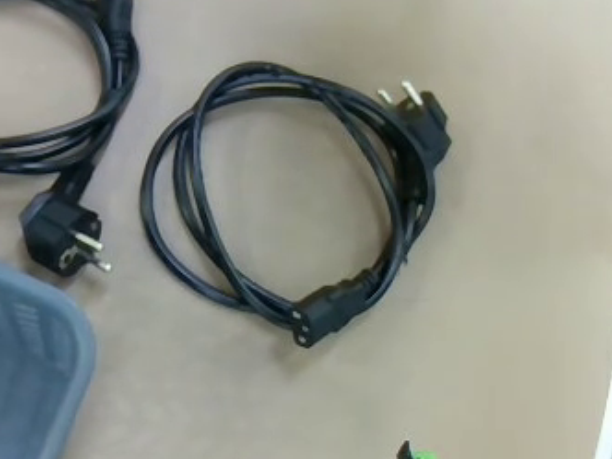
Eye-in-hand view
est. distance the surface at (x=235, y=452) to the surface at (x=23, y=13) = 0.297 m
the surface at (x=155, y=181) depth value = 0.371 m
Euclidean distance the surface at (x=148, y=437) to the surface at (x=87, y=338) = 0.134 m
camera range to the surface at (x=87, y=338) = 0.211 m
